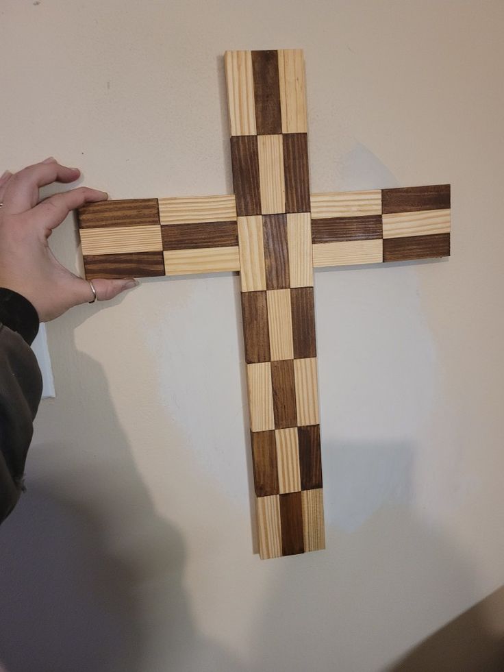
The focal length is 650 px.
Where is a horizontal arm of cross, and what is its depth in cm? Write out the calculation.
Location: (218, 234)
Endpoints: (81, 240), (448, 220)
Span in the image = sqrt((448 - 81)^2 + (240 - 220)^2) = 368 px
Actual span: about 35.2 cm
Distance = focal length * actual span / span in the image = 650 * 35.2 / 368 = 62.2 cm
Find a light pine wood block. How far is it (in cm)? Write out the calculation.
Location: (240, 92)
Endpoints: (237, 51), (244, 135)
Span in the image = sqrt((244 - 237)^2 + (135 - 51)^2) = 84 px
Actual span: about 7.7 cm
Distance = focal length * actual span / span in the image = 650 * 7.7 / 84 = 59.6 cm
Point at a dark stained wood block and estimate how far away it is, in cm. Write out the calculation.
Location: (266, 92)
Endpoints: (264, 51), (269, 134)
Span in the image = sqrt((269 - 264)^2 + (134 - 51)^2) = 83 px
Actual span: about 7.7 cm
Distance = focal length * actual span / span in the image = 650 * 7.7 / 83 = 60.3 cm
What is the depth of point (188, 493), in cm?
68.4
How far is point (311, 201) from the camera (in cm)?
62.2
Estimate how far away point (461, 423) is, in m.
0.73
